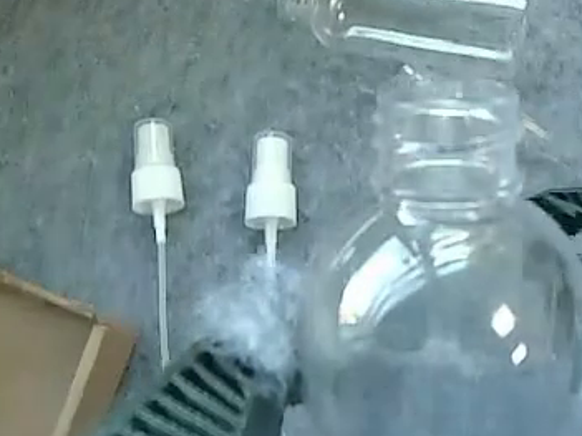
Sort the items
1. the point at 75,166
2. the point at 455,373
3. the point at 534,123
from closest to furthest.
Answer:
the point at 455,373 → the point at 534,123 → the point at 75,166

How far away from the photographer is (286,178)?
33.0 cm

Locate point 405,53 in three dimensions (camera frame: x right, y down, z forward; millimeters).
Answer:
(54, -77, 348)

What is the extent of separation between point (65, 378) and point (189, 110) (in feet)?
0.440

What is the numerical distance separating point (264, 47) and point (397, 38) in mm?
64

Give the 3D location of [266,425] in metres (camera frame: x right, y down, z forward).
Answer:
(-0.004, 0.030, 0.110)

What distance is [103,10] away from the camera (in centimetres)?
37.8

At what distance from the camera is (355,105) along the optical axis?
13.65 inches

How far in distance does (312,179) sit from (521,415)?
0.798 feet

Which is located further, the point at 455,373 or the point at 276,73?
the point at 276,73

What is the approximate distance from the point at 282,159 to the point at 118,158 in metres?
0.082

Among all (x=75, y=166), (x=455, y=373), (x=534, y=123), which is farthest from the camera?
(x=75, y=166)

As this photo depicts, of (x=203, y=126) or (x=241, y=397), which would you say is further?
(x=203, y=126)

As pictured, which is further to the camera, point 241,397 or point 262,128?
point 262,128

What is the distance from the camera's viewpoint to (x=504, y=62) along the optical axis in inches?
13.36

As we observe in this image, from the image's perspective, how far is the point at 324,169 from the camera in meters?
0.343

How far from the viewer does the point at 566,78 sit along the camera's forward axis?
333mm

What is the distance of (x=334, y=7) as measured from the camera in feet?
1.172

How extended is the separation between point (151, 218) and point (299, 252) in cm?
7.2

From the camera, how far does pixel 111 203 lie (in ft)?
1.168

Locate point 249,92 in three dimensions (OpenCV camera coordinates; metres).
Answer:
(-0.020, -0.060, 0.357)

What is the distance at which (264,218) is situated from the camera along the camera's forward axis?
0.324 m

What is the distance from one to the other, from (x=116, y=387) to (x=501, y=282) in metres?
0.262
